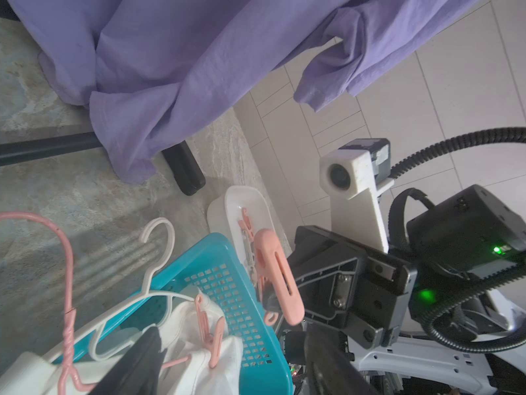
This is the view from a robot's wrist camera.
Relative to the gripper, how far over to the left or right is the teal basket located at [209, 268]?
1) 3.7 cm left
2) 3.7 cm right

1) 3.7 cm left

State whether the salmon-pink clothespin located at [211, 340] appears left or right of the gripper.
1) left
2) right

1) left

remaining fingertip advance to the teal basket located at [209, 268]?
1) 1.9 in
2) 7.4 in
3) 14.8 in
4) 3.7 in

2) 7.4 in

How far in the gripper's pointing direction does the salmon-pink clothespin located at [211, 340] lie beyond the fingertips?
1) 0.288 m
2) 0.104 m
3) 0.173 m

2) 0.104 m

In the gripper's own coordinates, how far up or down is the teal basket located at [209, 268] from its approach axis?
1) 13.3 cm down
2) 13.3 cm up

1) 13.3 cm down

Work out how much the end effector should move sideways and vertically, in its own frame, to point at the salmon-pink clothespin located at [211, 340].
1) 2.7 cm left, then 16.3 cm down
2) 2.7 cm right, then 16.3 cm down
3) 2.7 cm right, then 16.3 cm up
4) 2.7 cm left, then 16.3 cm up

1) 2.7 cm left, then 16.3 cm down

